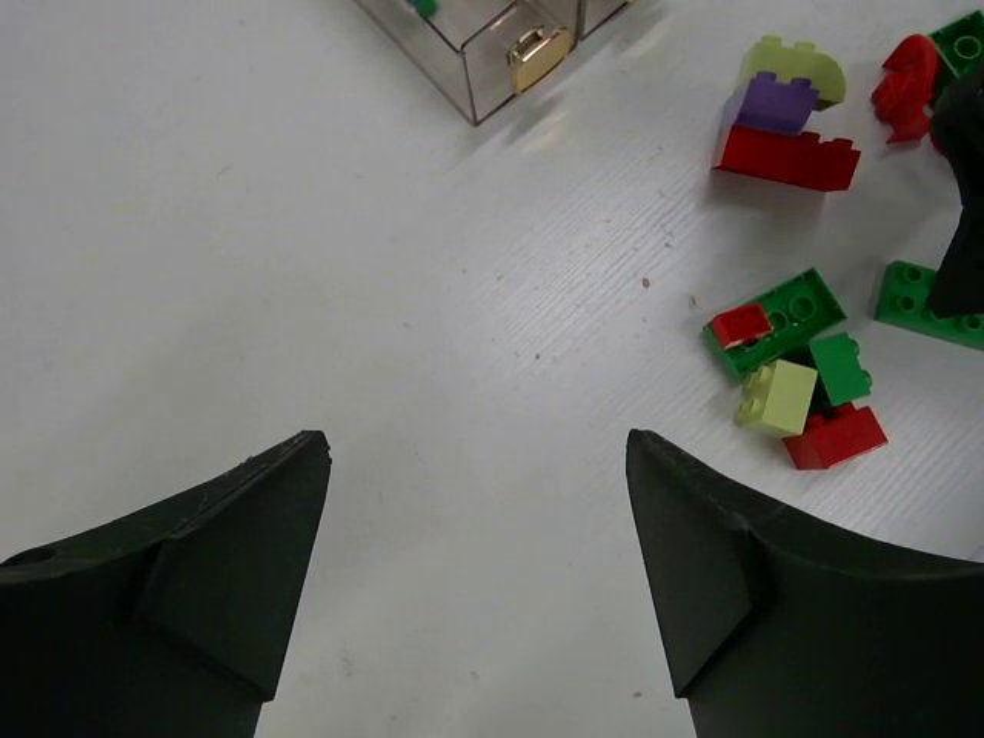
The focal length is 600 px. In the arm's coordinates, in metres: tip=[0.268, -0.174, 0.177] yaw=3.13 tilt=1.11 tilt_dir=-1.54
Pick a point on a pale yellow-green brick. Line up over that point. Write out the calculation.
Pale yellow-green brick: at (794, 62)
Where the gripper would land: (512, 477)
Error right in the picture ≈ 0.140 m
Error up in the picture ≈ 0.192 m
Picture right, in the arm's axes = (cos(yaw), sin(yaw)) = (cos(3.13), sin(3.13)) = (-1.000, 0.012)
Picture up, in the arm's axes = (-sin(yaw), cos(yaw)) = (-0.012, -1.000)
Move = error right · picture right + error up · picture up = 0.140 · (-1.000, 0.012) + 0.192 · (-0.012, -1.000) = (-0.142, -0.190) m
Goal = tip + move = (0.268, -0.174) + (-0.142, -0.190) = (0.126, -0.364) m
Distance to move = √((-0.142)² + (-0.190)²) = 0.237 m
Lined up before the move (within 0.02 m)? 0.237 ≥ 0.02, so no
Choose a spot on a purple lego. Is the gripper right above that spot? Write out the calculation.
Purple lego: at (774, 106)
Where the gripper would land: (512, 477)
Error right in the picture ≈ 0.129 m
Error up in the picture ≈ 0.170 m
Picture right, in the arm's axes = (cos(yaw), sin(yaw)) = (cos(3.13), sin(3.13)) = (-1.000, 0.012)
Picture up, in the arm's axes = (-sin(yaw), cos(yaw)) = (-0.012, -1.000)
Move = error right · picture right + error up · picture up = 0.129 · (-1.000, 0.012) + 0.170 · (-0.012, -1.000) = (-0.131, -0.168) m
Goal = tip + move = (0.268, -0.174) + (-0.131, -0.168) = (0.137, -0.342) m
Distance to move = √((-0.131)² + (-0.168)²) = 0.213 m
Lined up (within 0.02 m)? 0.213 ≥ 0.02, so no
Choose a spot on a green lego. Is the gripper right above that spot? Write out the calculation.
Green lego: at (801, 308)
Where the gripper would land: (512, 477)
Error right in the picture ≈ 0.150 m
Error up in the picture ≈ 0.084 m
Picture right, in the arm's axes = (cos(yaw), sin(yaw)) = (cos(3.13), sin(3.13)) = (-1.000, 0.012)
Picture up, in the arm's axes = (-sin(yaw), cos(yaw)) = (-0.012, -1.000)
Move = error right · picture right + error up · picture up = 0.150 · (-1.000, 0.012) + 0.084 · (-0.012, -1.000) = (-0.151, -0.082) m
Goal = tip + move = (0.268, -0.174) + (-0.151, -0.082) = (0.117, -0.256) m
Distance to move = √((-0.151)² + (-0.082)²) = 0.172 m
Lined up (within 0.02 m)? 0.172 ≥ 0.02, so no
